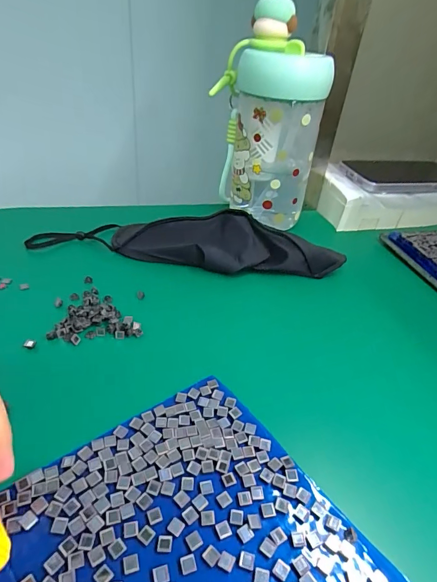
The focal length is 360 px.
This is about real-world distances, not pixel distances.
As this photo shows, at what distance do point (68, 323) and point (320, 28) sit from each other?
1.123ft

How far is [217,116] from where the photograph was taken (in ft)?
1.878

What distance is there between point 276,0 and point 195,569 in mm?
394

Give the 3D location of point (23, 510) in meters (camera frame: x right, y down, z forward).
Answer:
(-0.088, 0.100, 0.160)

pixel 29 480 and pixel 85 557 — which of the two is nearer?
pixel 85 557

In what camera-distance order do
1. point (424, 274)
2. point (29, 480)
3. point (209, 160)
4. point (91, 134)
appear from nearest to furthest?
1. point (29, 480)
2. point (424, 274)
3. point (91, 134)
4. point (209, 160)

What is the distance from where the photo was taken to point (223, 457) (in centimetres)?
18.7

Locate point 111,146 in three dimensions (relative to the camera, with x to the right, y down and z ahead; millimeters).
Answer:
(-185, -249, 637)

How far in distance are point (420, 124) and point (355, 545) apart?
47.0 cm

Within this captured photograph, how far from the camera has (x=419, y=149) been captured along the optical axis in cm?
48.1

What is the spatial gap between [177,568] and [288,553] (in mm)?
49

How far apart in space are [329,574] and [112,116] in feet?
1.949

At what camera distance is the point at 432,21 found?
37.0cm

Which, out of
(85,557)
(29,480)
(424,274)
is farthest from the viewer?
(424,274)

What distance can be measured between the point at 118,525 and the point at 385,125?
0.479m

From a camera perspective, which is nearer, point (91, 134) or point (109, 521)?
point (109, 521)

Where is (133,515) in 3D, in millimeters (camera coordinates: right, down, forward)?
(-39, 103, 161)

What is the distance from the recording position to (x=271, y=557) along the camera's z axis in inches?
6.01

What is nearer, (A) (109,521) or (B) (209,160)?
(A) (109,521)

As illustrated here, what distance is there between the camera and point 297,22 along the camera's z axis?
0.316 meters

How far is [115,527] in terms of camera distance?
157 millimetres

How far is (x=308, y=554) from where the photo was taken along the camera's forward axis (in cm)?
15.5

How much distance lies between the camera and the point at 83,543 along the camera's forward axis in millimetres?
151
